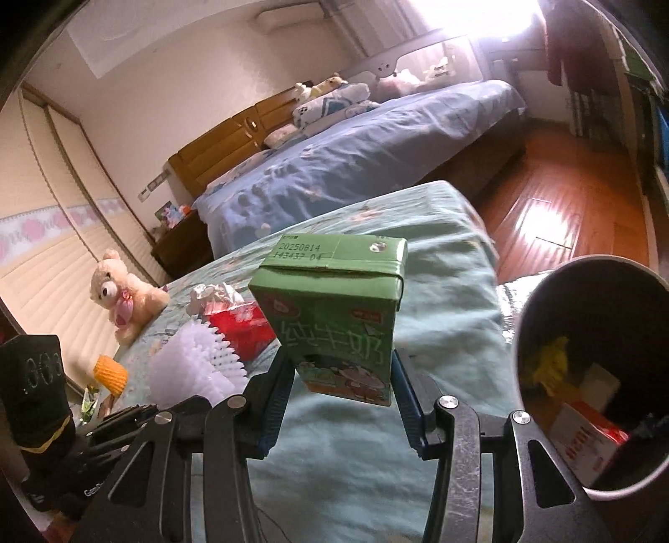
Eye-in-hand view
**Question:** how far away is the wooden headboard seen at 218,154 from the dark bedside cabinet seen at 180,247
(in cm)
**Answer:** 91.2 cm

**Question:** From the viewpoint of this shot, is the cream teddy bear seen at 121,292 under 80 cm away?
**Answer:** yes

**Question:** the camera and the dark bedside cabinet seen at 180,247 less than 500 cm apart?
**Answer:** yes

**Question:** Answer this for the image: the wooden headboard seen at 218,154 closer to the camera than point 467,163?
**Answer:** no

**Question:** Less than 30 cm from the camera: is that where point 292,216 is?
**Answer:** no

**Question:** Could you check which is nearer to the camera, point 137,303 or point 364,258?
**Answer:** point 364,258

